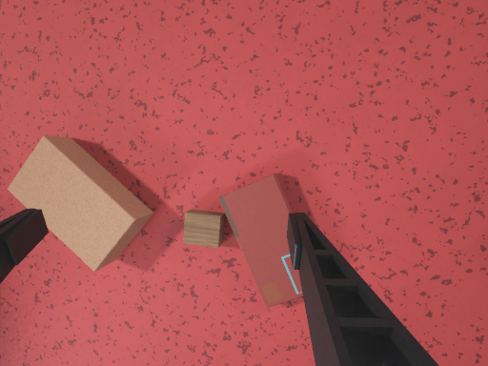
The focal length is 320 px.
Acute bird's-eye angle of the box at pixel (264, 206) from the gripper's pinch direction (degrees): 66°
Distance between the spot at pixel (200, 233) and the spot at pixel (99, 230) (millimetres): 101 mm
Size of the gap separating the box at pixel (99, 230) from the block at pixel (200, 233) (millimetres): 42 mm
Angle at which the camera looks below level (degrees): 79°
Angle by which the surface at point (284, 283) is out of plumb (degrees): 90°
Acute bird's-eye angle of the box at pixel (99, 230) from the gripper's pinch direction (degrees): 39°
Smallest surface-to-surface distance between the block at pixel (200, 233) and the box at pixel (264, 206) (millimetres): 6 mm
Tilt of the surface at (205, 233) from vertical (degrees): 90°
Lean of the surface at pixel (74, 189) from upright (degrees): 90°
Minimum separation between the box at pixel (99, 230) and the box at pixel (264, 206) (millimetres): 81 mm
